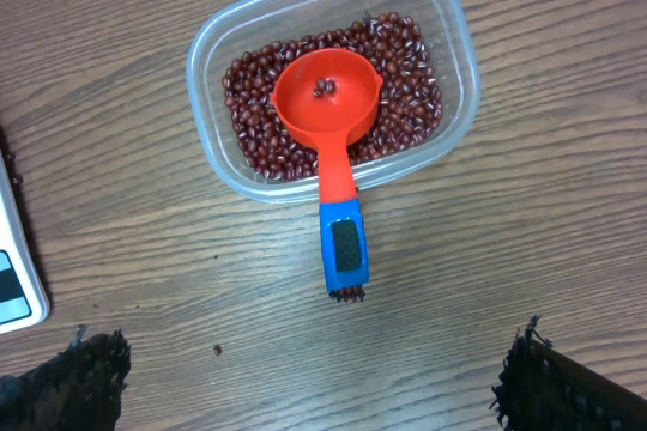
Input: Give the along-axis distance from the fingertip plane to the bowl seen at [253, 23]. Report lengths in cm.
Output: The bowl seen at [253, 23]: 18.1 cm.
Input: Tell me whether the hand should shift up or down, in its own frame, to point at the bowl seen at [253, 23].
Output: Move up.
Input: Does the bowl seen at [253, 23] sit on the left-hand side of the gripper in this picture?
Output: yes
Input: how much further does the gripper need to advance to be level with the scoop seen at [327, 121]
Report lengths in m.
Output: Approx. 0.186 m.
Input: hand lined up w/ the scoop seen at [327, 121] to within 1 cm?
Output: no
